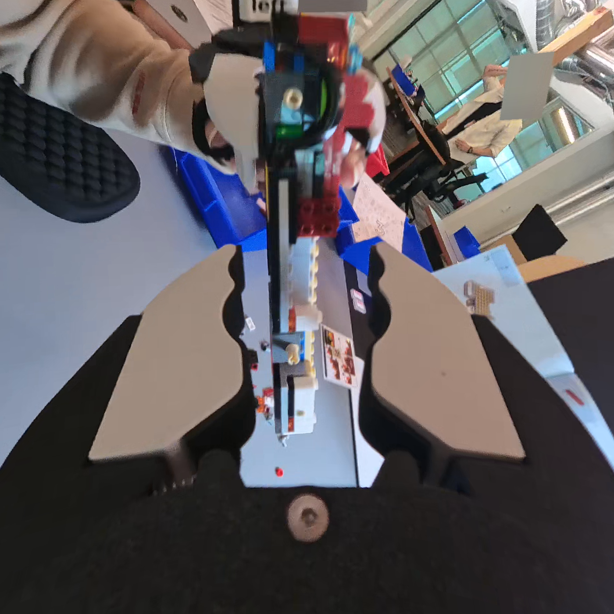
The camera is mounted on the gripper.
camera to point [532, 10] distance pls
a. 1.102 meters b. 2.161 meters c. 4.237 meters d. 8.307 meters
c
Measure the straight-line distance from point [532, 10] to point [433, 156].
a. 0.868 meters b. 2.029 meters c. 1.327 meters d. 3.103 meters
d
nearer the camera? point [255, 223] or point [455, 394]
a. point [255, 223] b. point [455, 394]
b
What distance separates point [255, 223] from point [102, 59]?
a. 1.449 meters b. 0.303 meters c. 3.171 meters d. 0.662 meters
b
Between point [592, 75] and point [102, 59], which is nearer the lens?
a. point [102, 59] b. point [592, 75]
a
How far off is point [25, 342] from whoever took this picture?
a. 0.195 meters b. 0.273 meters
b
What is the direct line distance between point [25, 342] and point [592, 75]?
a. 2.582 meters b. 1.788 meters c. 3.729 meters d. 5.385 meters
d
